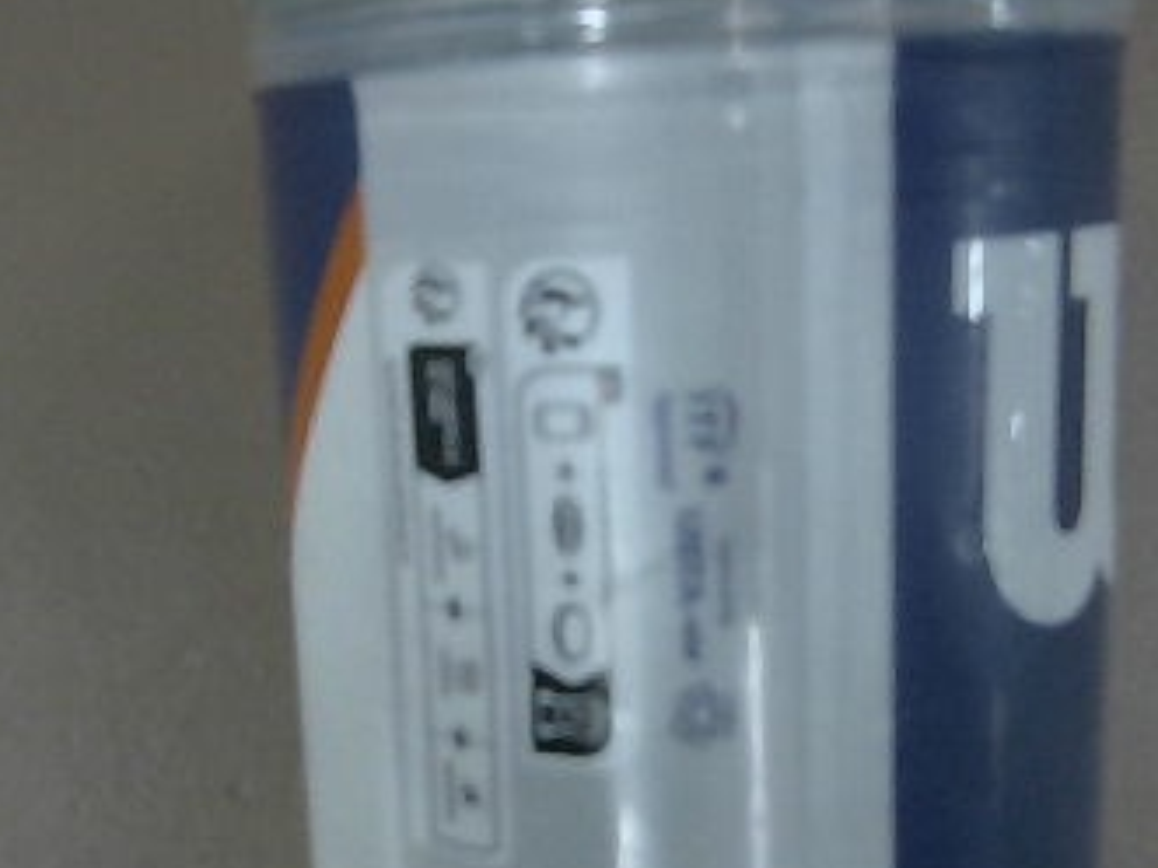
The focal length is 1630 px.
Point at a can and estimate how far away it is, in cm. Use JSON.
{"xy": [697, 243], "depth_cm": 11.1}
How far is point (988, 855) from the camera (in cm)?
12.3
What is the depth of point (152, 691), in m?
0.186
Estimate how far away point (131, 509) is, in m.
0.182
